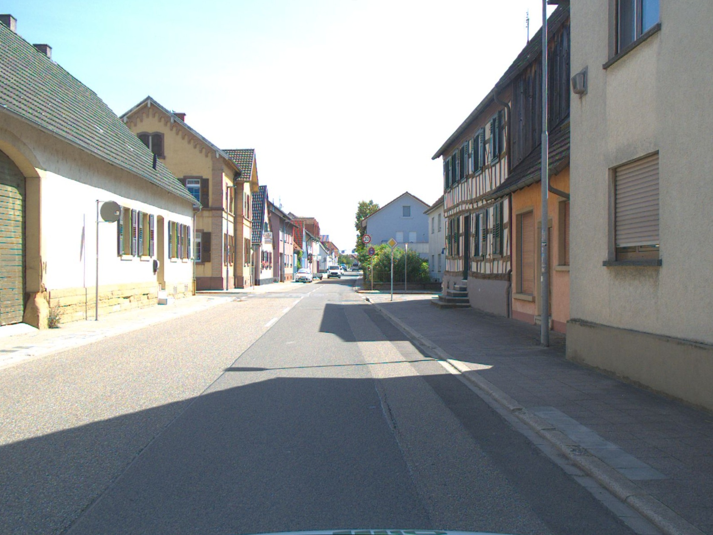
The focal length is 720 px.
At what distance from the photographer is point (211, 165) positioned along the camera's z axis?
46.1 meters

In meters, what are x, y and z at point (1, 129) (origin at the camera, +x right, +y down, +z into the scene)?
(-7.31, -2.70, 14.73)

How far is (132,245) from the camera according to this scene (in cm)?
2478

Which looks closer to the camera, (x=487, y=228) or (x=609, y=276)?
(x=609, y=276)

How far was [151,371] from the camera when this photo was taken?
34.6ft

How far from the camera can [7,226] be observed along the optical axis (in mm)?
15966

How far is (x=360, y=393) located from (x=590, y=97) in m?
5.58

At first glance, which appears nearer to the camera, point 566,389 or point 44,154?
point 566,389

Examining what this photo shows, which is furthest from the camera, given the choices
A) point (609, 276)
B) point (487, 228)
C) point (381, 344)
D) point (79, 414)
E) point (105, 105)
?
point (105, 105)

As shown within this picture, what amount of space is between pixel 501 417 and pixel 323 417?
1.83 metres

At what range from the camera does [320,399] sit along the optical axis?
8.36 metres

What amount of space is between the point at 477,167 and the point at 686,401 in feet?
58.9

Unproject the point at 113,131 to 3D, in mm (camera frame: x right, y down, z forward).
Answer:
(-9850, -5247, 29120)

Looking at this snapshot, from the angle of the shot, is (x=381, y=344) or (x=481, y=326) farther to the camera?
(x=481, y=326)

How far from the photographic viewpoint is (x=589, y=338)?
10816mm

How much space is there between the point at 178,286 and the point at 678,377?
1047 inches

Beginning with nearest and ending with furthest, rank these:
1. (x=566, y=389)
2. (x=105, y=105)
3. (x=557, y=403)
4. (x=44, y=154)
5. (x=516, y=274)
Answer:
(x=557, y=403) → (x=566, y=389) → (x=44, y=154) → (x=516, y=274) → (x=105, y=105)

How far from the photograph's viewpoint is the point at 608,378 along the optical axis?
964cm

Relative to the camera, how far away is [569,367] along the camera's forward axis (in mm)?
10801

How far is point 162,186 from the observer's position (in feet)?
89.3

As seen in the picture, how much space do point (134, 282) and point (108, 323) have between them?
595cm

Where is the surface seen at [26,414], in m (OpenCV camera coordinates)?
(-3.42, 1.45, 7.45)

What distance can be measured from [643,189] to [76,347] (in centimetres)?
1050
